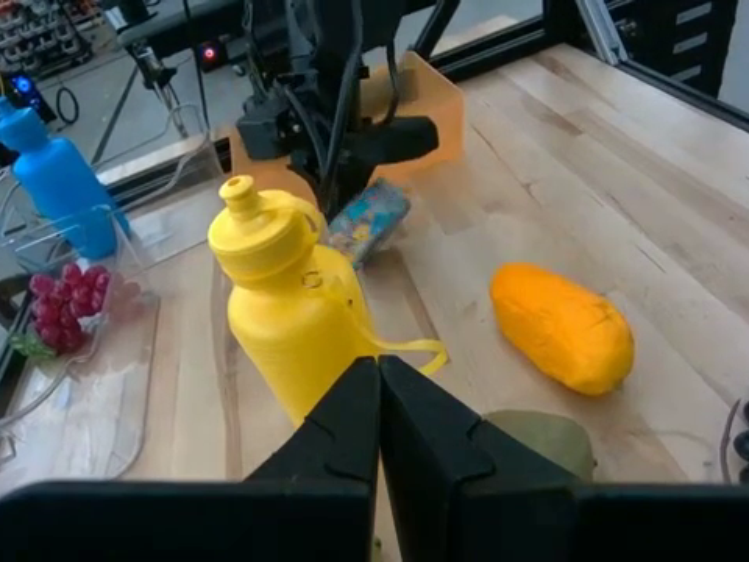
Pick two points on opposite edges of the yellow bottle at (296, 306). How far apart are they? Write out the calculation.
Physical size ≈ 7.1 cm
Opposite edges: (246, 353), (347, 260)
Size in pixels = √((347 − 246)² + (353 − 260)²) = 137 px
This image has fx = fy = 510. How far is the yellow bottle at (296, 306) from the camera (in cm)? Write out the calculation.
Depth = focal length × physical size ÷ size in pixels = 510 × 7.1 ÷ 137 = 26.4 cm
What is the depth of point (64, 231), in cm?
55.6
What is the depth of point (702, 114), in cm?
47.5
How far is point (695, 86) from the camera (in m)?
0.733
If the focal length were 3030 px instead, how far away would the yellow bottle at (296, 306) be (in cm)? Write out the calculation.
Depth = focal length × physical size ÷ size in pixels = 3030 × 7.1 ÷ 137 = 157.0 cm
